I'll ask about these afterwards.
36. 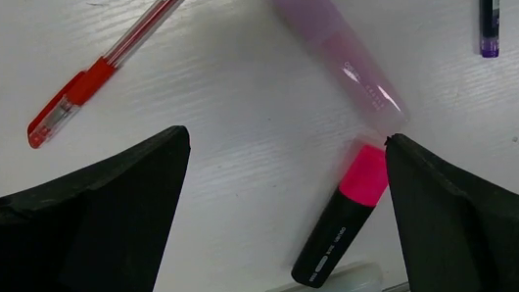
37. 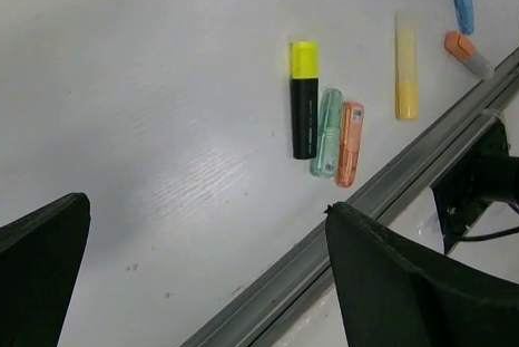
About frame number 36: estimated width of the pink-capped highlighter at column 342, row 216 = 2.5 centimeters
